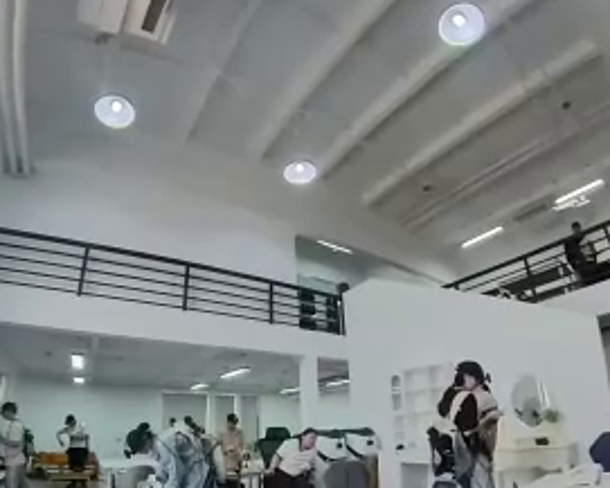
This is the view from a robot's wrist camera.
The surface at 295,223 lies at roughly 6.57 m from the camera.
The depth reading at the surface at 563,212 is 6.63 m.
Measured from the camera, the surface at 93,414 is 5.63 m away.
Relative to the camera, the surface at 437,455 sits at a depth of 2.01 m.
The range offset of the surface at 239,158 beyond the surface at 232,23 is 2.24 m.
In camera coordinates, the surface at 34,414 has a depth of 4.99 m.
